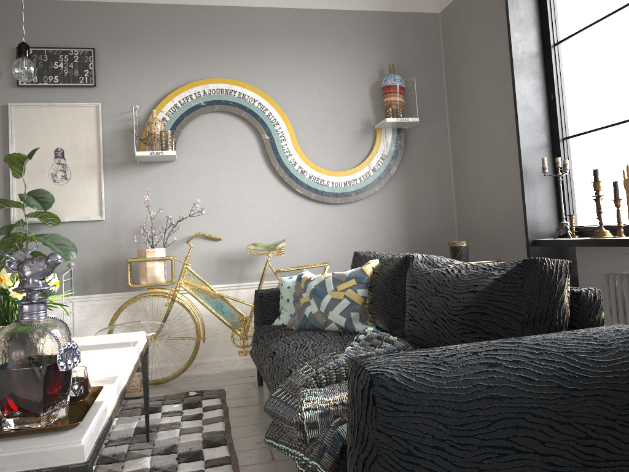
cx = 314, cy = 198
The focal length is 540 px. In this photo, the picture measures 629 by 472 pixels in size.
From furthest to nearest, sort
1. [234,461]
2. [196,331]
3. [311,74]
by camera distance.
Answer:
[311,74] > [196,331] > [234,461]

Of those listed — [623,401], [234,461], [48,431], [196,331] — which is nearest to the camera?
[48,431]

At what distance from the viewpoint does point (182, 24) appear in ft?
12.9

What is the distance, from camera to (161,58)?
3.87 m

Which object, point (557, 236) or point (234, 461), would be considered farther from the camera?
point (557, 236)

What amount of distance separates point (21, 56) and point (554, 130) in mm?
2910

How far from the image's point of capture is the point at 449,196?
4.26 meters

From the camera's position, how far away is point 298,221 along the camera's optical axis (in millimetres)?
3987

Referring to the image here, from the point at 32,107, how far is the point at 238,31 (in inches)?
59.5

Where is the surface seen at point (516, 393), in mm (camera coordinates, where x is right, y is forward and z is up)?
(476, 1282, -458)

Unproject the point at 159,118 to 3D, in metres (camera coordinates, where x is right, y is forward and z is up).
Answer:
(-1.08, 3.80, 0.56)

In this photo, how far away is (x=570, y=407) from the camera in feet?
4.28

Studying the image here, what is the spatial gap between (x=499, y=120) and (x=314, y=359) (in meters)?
2.28

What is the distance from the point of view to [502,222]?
362 centimetres

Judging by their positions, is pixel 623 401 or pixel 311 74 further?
pixel 311 74

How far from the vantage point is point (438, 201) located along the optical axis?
4.24 m

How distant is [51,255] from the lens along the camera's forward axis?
48.9 inches

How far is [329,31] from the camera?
13.6ft

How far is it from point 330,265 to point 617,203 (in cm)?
194

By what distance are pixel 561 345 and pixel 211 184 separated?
113 inches

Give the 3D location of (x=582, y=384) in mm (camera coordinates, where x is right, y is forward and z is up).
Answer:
(655, 1328, -453)

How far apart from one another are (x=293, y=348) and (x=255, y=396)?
83 centimetres
